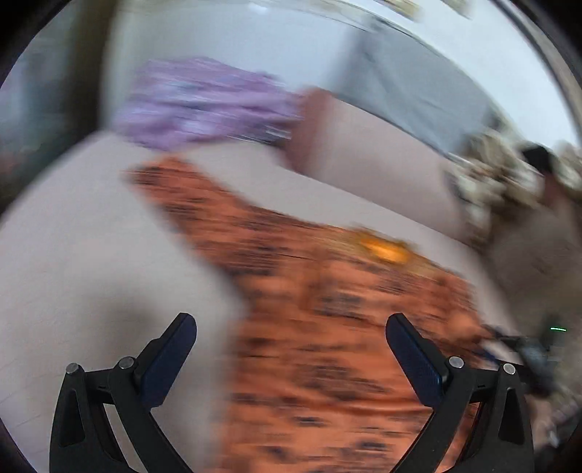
Could you figure out which of point <367, 303> and point <333, 131> is farther away? Answer in a sentence.
Between point <367, 303> and point <333, 131>, the greater distance from the camera belongs to point <333, 131>.
Find the real distance, not the image one, between point <426, 323> and point <178, 285>. Answer in a sentence.
The distance separating point <426, 323> and point <178, 285> is roughly 371 mm.
Is point <156, 103> more than 170 mm from where the picture was taken? Return a boolean.
true
Depth estimate for point <122, 214>, please. Answer in a sentence.
In camera coordinates, point <122, 214> has a depth of 278 mm.
How far off is point <426, 323> from whoever took this picture? Answer in a sentence.
From the viewpoint of this photo, point <426, 323> is 305 mm away.
Tell me the distance between the camera and point <311, 315>. Answer in a sentence.
In this image, the depth of point <311, 315> is roughly 248 mm.
Depth estimate for point <178, 285>, please. Answer in a sentence.
The camera sees point <178, 285> at a depth of 243 mm.
